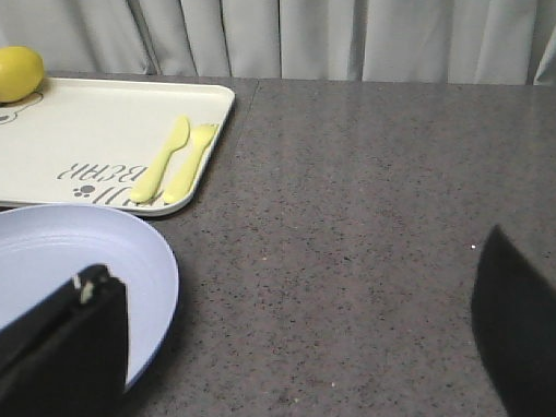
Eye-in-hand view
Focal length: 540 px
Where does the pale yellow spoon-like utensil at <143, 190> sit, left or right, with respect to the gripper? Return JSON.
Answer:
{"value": "left"}
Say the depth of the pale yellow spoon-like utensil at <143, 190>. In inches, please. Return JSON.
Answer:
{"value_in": 20.1}
